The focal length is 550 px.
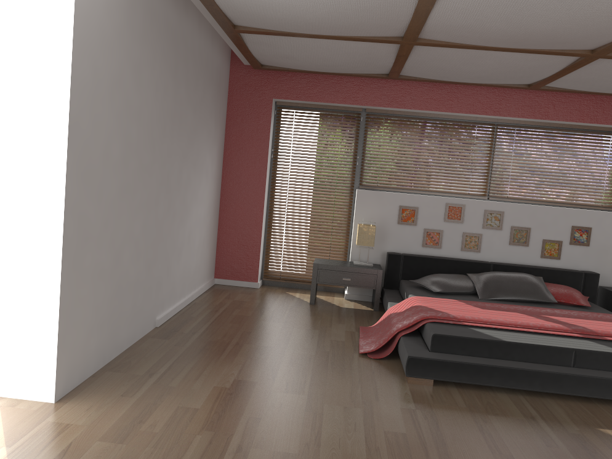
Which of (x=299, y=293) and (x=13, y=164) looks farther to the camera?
(x=299, y=293)

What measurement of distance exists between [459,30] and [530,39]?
19.3 inches

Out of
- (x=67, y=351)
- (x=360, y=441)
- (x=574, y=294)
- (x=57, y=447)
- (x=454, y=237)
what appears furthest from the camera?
(x=454, y=237)

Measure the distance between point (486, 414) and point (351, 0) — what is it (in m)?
2.56

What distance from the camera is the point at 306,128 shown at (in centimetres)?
613

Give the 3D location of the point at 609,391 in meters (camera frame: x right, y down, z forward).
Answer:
(1.89, 1.01, 3.41)

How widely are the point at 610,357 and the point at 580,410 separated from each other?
46 cm

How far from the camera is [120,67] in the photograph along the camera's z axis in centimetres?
318

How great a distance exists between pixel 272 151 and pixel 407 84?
1.65 meters

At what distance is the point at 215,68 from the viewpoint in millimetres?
5331

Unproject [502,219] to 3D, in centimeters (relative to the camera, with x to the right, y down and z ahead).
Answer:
(207, -10, 577)

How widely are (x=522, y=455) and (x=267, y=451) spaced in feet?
4.10

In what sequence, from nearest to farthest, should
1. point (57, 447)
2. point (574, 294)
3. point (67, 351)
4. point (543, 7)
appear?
1. point (57, 447)
2. point (67, 351)
3. point (543, 7)
4. point (574, 294)

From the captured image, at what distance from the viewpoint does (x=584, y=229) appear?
5717 mm

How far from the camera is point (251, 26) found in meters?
4.20

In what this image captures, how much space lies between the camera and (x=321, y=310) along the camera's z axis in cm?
533

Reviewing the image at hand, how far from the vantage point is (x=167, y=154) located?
13.6 ft

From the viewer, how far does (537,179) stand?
6003mm

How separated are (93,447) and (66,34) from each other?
75.7 inches

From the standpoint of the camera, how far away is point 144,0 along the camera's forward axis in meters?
3.45

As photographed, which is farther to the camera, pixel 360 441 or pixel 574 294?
pixel 574 294

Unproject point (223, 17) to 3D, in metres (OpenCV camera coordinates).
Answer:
(-0.59, -1.53, 3.94)

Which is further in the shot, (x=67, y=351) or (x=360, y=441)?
(x=67, y=351)
